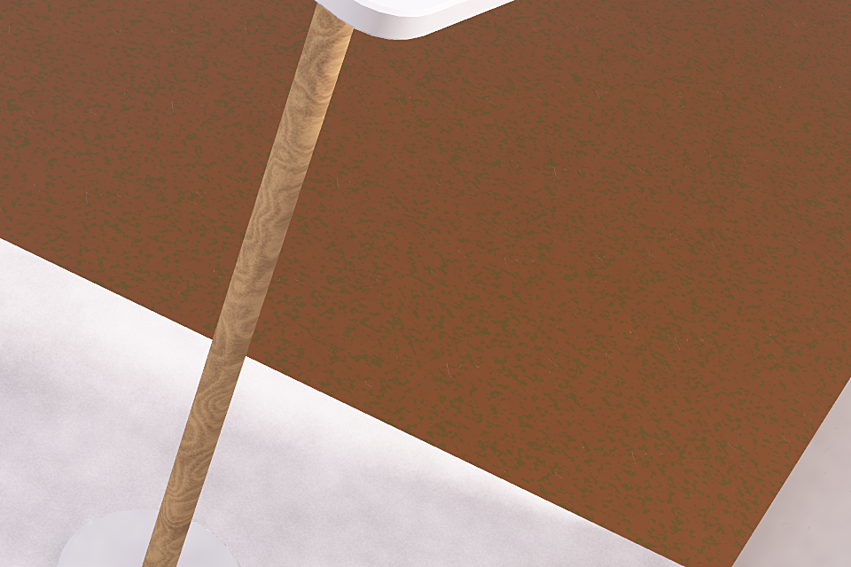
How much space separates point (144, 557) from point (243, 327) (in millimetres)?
125

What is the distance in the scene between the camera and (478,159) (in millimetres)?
2344

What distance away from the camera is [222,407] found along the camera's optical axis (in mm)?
554

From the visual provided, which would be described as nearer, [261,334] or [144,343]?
[144,343]

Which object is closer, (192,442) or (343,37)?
(343,37)

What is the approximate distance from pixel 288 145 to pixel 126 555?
0.631 feet

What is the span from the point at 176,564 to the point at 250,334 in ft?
0.360

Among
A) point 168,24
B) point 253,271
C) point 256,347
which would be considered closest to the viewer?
point 253,271

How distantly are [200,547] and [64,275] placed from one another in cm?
14.8

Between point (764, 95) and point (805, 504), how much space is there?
84.09 inches

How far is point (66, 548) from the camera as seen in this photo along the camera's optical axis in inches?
24.12

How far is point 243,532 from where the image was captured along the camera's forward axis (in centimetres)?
65.1

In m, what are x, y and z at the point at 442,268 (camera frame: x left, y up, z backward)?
(-0.021, 0.017, -2.151)

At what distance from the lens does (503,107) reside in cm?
245.3

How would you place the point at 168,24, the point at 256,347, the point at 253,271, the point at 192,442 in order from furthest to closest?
the point at 168,24 > the point at 256,347 > the point at 192,442 > the point at 253,271

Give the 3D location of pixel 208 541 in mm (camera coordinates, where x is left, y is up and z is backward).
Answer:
(76, -90, -632)

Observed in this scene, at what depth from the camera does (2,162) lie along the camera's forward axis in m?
2.055

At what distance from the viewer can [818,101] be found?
272.7cm

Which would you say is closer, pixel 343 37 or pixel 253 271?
pixel 343 37

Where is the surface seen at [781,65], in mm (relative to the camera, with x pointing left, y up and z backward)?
(-545, 335, -2777)

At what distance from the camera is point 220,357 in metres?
0.541

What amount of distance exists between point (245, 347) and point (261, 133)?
1.723 m

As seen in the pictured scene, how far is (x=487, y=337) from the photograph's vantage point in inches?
81.92
